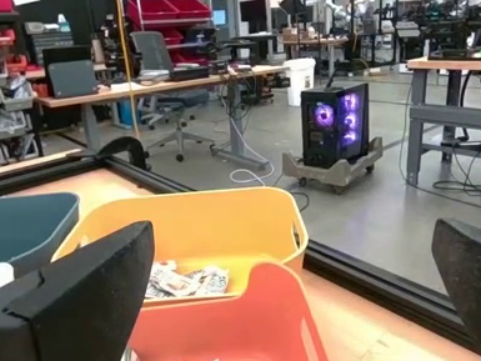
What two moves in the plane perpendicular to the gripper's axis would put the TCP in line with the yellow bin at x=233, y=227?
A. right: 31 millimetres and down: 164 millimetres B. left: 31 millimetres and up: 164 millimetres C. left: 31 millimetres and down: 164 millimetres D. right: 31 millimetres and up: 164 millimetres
C
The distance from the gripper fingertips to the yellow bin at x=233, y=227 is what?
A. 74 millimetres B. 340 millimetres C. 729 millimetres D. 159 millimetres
B
